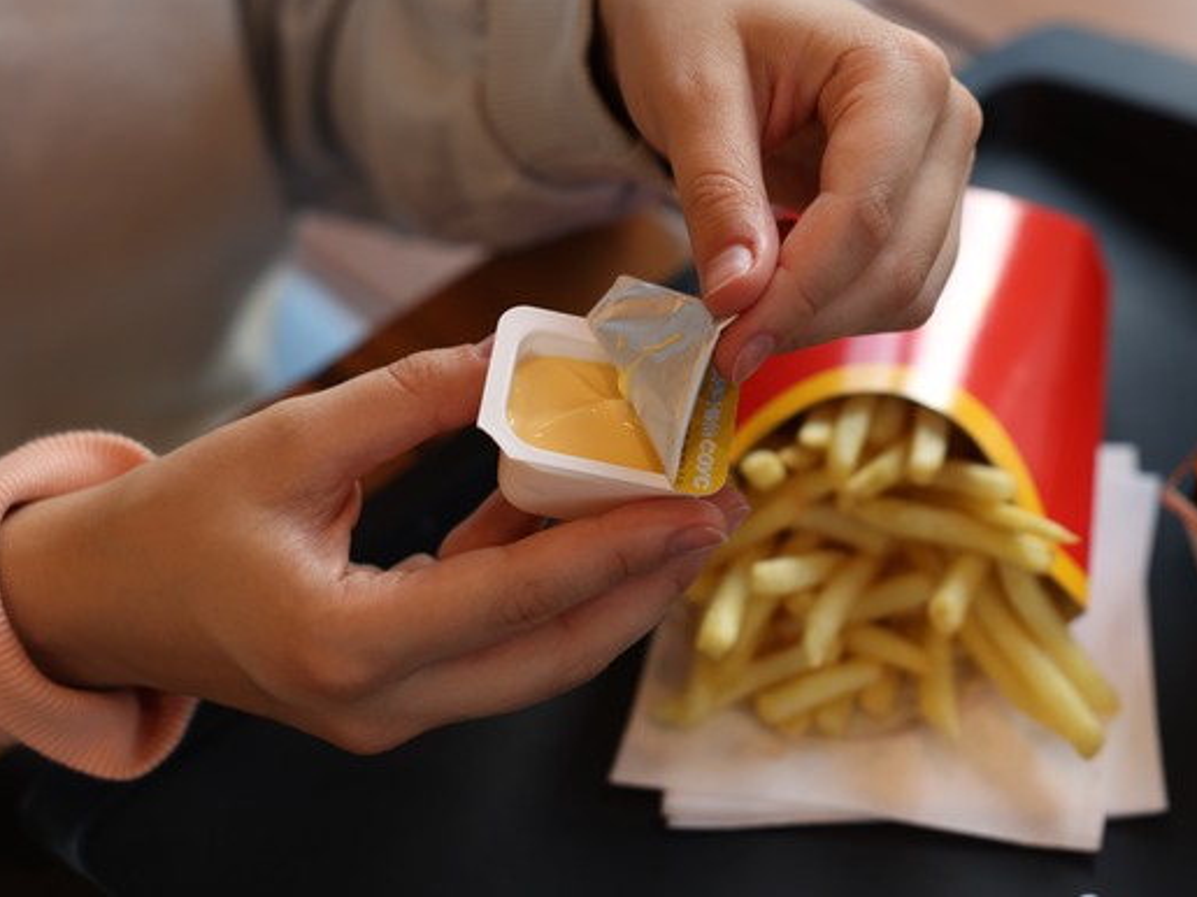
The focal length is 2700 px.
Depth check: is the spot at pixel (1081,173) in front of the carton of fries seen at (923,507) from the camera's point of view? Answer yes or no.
No
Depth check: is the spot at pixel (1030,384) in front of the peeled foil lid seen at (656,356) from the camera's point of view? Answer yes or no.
No
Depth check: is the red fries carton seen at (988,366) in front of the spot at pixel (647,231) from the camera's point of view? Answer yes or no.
Yes
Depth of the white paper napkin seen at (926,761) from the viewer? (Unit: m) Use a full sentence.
In camera coordinates, the white paper napkin seen at (926,761) has a depth of 0.665 m.
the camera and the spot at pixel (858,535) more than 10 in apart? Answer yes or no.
Yes
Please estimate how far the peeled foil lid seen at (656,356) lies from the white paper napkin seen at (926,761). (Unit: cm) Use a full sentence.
The straight-line distance between the peeled foil lid seen at (656,356) and the white paper napkin seen at (926,761) is 15.4 cm.
